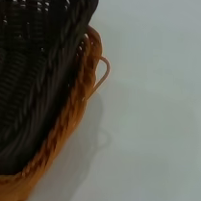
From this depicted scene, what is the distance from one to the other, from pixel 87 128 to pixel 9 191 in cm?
13.1

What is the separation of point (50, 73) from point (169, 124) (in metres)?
0.17

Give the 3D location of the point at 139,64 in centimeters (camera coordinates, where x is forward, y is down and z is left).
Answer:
(64.2, -3.9, -4.2)

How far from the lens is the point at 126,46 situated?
0.66 m

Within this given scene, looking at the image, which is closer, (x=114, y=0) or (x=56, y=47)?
(x=56, y=47)

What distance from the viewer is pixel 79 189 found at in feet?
1.77

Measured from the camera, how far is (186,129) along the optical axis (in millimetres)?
587

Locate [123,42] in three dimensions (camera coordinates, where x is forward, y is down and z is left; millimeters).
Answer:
(663, -65, -26)

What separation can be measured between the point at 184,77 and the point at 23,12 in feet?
0.60

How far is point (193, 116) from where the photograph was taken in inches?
23.56

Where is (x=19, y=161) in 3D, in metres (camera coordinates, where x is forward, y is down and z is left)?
(0.458, 0.048, 0.063)

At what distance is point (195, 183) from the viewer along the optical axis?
0.55m

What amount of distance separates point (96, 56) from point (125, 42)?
13.9 centimetres

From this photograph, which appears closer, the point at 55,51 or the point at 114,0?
the point at 55,51

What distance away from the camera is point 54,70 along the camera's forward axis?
465 mm

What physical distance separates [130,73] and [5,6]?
5.79 inches

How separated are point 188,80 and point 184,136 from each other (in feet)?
0.25

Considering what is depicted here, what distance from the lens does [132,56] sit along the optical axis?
64.9cm

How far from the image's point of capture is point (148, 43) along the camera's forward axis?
66.3cm

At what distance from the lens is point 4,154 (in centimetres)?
43.9
